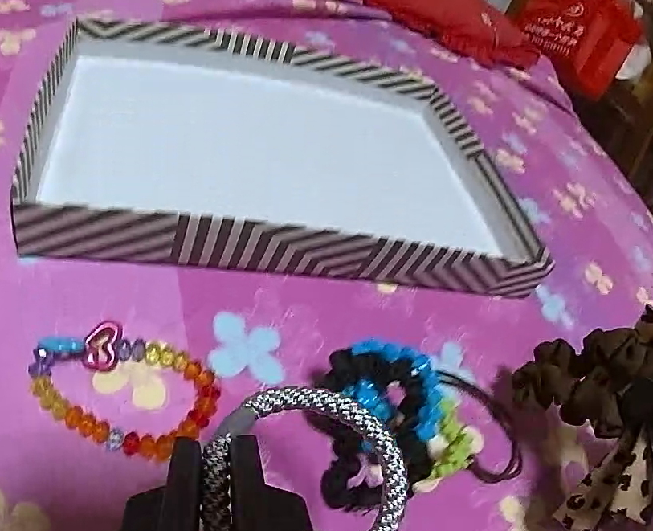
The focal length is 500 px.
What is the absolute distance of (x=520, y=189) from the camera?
1.536ft

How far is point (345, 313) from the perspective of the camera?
0.867 ft

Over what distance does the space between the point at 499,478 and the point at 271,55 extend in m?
0.354

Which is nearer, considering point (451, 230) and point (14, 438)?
point (14, 438)

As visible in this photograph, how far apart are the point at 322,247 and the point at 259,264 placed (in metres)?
0.033

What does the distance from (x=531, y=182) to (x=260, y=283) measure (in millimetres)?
362

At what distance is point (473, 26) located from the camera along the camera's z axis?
73.1 cm

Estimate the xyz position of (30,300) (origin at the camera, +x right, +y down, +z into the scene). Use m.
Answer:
(-0.134, 0.013, 0.196)

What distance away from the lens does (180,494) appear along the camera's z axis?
0.282ft

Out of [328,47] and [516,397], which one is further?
[328,47]

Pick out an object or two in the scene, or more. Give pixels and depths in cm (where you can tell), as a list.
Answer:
- coloured bead bracelet (129, 388)
- grey-white braided ring (344, 427)
- striped box (264, 247): 24.2 cm

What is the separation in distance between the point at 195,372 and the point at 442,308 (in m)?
0.162

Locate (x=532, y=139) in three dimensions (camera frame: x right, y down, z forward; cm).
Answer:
(27.4, -16.6, 59.2)

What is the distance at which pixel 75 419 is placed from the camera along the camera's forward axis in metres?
0.167

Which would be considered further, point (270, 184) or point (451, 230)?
point (451, 230)

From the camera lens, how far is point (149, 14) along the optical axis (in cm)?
41.1

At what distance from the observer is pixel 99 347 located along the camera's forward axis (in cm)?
19.0

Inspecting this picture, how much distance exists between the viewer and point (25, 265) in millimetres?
206
